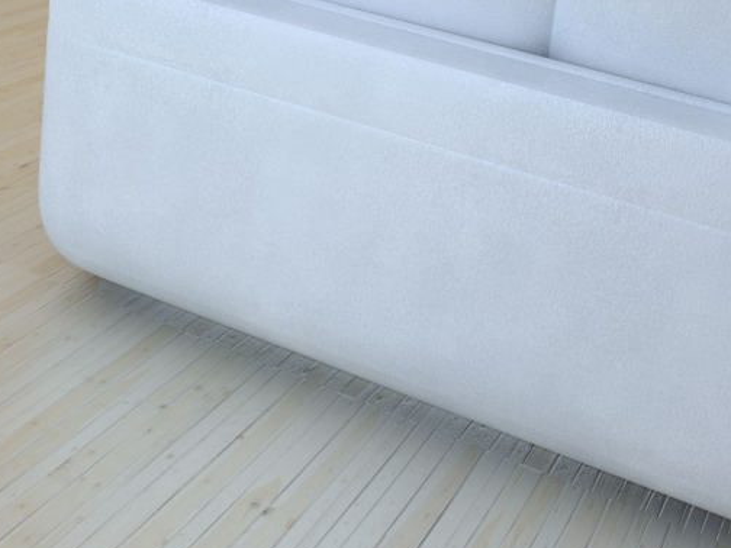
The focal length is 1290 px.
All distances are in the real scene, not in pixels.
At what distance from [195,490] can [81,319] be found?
473mm

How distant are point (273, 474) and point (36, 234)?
0.79 meters

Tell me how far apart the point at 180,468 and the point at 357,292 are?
0.36m

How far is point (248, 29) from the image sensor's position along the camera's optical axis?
5.88 ft

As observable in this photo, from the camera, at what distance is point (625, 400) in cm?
176

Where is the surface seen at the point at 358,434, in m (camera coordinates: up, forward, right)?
(-0.24, 1.92, -0.01)

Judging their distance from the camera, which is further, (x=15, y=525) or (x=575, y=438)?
(x=575, y=438)

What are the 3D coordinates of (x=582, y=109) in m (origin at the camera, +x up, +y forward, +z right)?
(0.21, 1.65, 0.27)

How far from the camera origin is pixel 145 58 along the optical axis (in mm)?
1879

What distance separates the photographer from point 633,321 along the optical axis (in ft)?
5.64

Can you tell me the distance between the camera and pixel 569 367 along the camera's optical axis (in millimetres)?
1779

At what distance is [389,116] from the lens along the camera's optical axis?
175cm

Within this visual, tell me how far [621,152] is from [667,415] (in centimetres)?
36

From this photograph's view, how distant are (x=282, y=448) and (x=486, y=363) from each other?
1.03ft

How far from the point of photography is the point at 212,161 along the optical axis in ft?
6.21

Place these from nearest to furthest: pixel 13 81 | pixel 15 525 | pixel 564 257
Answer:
pixel 15 525 → pixel 564 257 → pixel 13 81

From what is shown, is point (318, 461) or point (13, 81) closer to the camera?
point (318, 461)

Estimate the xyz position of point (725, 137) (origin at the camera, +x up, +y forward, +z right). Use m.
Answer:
(0.17, 1.60, 0.43)

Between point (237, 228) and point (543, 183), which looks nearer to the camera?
point (543, 183)

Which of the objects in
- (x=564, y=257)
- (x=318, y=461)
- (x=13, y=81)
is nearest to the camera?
(x=564, y=257)

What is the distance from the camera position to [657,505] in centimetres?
190

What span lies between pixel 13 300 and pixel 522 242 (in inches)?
34.3

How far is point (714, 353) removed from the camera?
5.54 ft
